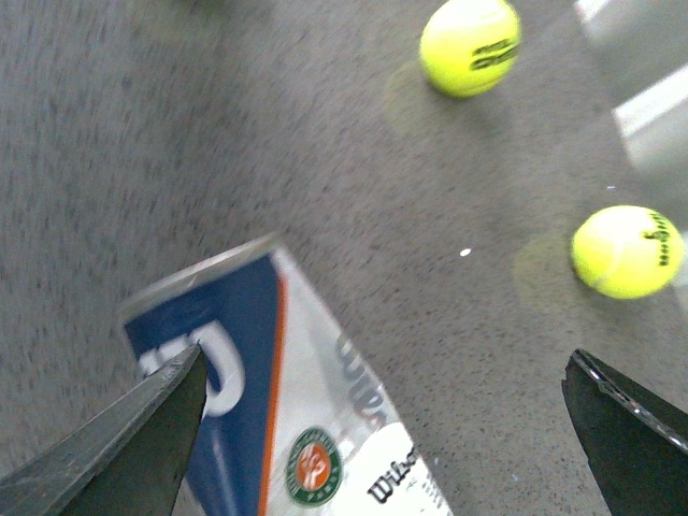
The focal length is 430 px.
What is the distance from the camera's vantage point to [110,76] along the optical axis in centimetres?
24.0

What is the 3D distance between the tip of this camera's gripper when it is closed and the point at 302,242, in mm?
164

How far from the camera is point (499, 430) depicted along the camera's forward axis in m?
0.276

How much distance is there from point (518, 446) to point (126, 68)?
336 millimetres

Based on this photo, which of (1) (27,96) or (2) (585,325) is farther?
(2) (585,325)

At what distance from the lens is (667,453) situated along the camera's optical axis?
0.072 metres

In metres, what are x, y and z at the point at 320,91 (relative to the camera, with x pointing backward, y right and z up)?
(-0.298, -0.016, 0.119)

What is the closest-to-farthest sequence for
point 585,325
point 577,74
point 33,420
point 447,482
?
point 33,420 → point 447,482 → point 585,325 → point 577,74

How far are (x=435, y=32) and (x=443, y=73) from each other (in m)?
0.027

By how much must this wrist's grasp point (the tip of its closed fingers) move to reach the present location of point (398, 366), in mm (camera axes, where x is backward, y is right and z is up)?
(-159, 25, -40)

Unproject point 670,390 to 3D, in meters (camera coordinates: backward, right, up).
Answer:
(-0.348, 0.268, -0.105)

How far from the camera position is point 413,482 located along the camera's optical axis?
218 mm

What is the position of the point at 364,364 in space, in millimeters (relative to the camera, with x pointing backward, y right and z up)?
(-243, 12, -58)

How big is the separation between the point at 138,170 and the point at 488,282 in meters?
0.238

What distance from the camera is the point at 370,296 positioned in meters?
0.266

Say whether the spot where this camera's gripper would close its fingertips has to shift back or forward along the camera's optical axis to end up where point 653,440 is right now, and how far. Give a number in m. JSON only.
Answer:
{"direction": "back", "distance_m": 0.026}

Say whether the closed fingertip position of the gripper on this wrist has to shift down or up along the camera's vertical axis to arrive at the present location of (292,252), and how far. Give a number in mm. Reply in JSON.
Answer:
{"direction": "up", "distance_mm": 29}

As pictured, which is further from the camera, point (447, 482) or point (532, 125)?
point (532, 125)

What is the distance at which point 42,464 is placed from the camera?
0.209ft

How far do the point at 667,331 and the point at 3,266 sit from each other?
1.556 ft

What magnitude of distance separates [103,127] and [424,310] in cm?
21.6

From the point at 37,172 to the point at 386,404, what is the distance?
0.216 metres

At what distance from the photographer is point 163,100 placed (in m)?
0.249

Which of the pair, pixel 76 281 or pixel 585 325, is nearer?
pixel 76 281

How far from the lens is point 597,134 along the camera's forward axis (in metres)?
0.417

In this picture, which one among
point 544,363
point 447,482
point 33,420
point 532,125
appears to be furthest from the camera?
point 532,125

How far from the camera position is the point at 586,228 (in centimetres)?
32.3
